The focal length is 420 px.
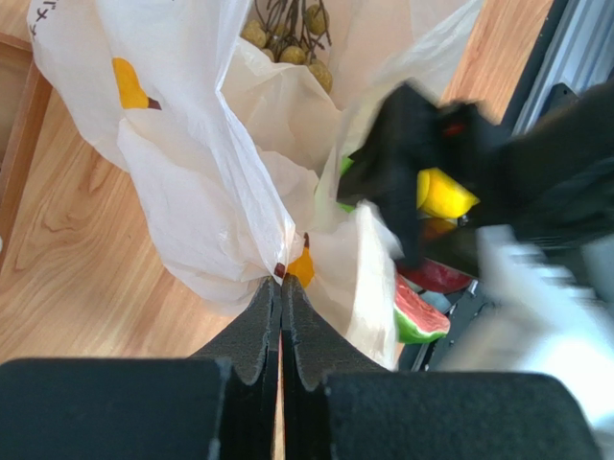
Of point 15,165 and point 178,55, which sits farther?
point 15,165

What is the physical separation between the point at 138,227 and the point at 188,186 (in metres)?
0.22

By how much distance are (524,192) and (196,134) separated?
13.2 centimetres

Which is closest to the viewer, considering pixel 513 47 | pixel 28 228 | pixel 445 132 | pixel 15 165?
pixel 445 132

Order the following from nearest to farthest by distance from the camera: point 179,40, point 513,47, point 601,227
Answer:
point 179,40 → point 601,227 → point 513,47

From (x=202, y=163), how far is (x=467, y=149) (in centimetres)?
12.0

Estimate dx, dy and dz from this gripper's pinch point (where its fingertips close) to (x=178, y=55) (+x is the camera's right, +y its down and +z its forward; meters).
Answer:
(-0.038, -0.084, 0.002)

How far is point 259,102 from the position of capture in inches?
12.42

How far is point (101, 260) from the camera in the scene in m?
0.34

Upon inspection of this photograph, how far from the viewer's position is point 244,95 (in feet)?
1.02

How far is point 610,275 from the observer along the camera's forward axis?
600 mm

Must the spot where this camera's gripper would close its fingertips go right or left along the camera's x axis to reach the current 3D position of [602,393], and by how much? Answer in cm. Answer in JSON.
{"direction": "right", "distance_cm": 10.4}

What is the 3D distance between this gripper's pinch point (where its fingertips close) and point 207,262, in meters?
0.03

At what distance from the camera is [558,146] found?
6.36 inches

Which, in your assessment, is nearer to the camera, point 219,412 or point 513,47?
point 219,412

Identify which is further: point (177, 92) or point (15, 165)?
point (15, 165)

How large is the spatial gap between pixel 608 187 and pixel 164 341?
0.33m

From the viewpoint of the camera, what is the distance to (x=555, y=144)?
16.3 centimetres

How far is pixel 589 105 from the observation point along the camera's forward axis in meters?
0.15

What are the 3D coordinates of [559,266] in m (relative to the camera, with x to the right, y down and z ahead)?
(0.113, 0.017, 0.190)

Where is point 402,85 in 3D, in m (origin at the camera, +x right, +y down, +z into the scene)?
(0.047, -0.072, 0.210)

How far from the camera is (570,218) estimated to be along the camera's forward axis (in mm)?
170

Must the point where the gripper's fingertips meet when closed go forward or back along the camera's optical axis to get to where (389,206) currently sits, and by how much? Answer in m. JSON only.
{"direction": "forward", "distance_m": 0.027}

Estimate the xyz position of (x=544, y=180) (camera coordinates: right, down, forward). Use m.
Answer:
(0.092, -0.019, 0.166)

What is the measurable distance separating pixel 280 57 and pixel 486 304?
0.37 meters

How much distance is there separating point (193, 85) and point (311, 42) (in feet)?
0.79

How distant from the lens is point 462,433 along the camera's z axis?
0.03 m
